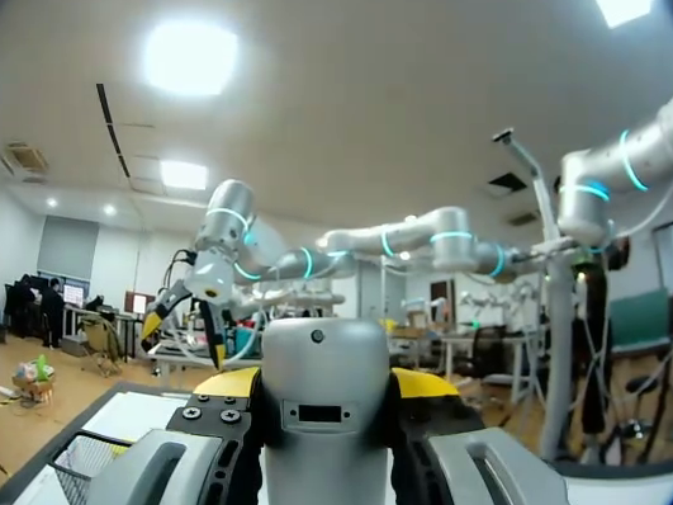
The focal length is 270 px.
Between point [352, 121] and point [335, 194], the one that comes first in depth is point [352, 121].
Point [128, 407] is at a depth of 0.36 m.
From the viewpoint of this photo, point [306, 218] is 4.33 m away.
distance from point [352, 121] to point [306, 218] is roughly 2.33 m
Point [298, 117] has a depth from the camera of 2.13 m.
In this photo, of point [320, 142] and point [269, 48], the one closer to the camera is point [269, 48].
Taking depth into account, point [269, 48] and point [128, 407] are 1.99 m apart.
